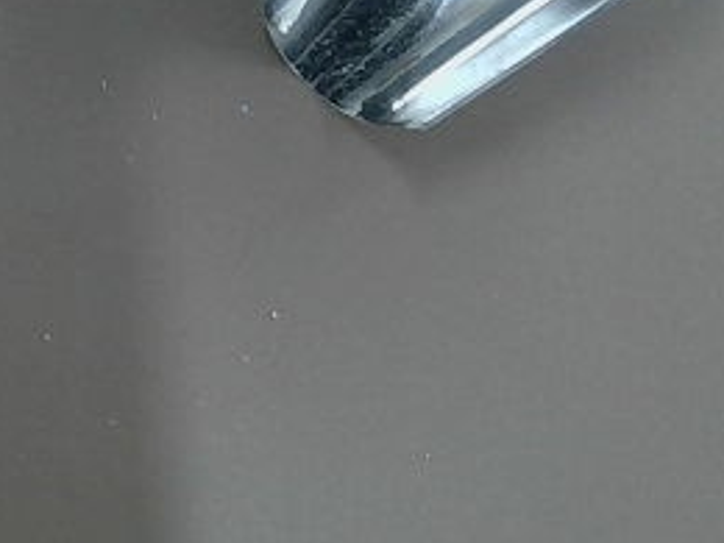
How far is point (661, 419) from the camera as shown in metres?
0.399

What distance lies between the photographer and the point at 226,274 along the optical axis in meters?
0.391

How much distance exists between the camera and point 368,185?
1.284ft

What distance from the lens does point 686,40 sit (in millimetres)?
393

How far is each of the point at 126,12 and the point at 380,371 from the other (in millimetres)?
134

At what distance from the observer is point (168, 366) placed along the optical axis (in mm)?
392

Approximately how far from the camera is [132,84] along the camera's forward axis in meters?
0.387

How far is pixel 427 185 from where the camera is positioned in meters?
0.392

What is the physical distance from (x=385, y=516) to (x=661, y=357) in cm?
9.3

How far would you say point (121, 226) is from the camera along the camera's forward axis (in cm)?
38.9

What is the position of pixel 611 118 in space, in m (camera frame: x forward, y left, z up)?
(0.393, -0.073, 0.046)

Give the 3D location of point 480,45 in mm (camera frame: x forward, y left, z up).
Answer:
(367, -33, 63)

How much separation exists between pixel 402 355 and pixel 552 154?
0.074 metres

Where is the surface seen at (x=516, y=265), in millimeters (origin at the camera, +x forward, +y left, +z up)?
(394, -45, 2)

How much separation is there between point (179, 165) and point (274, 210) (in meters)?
0.032

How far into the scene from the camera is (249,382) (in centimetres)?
39.3

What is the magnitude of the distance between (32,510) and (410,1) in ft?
0.629

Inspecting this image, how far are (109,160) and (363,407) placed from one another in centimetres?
10.7
